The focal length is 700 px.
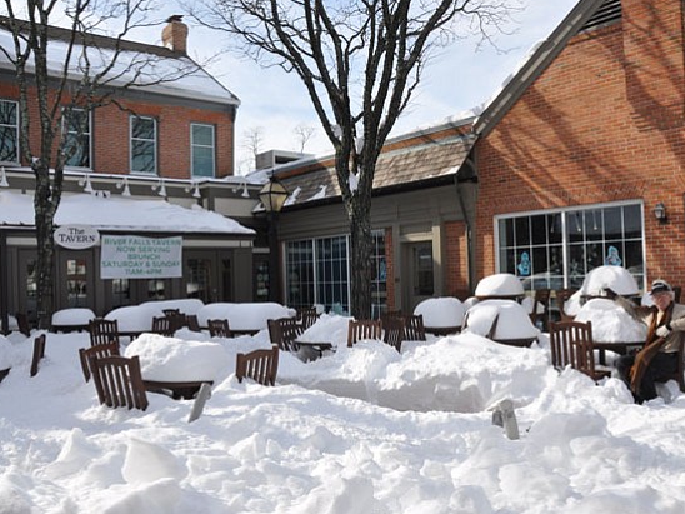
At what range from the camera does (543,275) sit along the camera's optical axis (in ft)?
43.2

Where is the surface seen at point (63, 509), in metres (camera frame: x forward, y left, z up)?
(3.73, 1.47, -1.33)

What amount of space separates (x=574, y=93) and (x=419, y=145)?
3.98 metres

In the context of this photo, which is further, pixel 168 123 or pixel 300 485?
pixel 168 123

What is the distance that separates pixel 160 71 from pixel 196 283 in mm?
7274

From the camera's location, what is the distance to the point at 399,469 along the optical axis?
4.42 metres

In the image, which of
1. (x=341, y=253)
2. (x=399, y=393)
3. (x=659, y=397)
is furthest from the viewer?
(x=341, y=253)

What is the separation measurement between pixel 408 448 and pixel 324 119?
342 inches

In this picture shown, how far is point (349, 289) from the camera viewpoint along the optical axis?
17858 mm

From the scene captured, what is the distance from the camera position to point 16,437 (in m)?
5.93

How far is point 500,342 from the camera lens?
984cm

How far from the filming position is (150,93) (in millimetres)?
20824

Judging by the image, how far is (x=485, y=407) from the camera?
7.98 metres

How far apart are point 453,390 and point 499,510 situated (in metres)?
4.66

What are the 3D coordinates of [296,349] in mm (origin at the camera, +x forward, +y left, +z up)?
(11390, 741, -1508)

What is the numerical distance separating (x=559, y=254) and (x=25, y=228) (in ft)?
38.2

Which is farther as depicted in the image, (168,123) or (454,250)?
(168,123)

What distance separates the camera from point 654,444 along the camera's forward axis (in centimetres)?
505

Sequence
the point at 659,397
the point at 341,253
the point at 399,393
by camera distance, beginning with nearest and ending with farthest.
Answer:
1. the point at 659,397
2. the point at 399,393
3. the point at 341,253

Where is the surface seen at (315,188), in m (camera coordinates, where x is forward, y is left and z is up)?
(18.56, 0.71, 1.82)

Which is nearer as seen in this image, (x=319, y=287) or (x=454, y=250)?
(x=454, y=250)

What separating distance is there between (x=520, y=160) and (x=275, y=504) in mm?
10746

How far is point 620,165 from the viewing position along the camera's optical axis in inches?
467
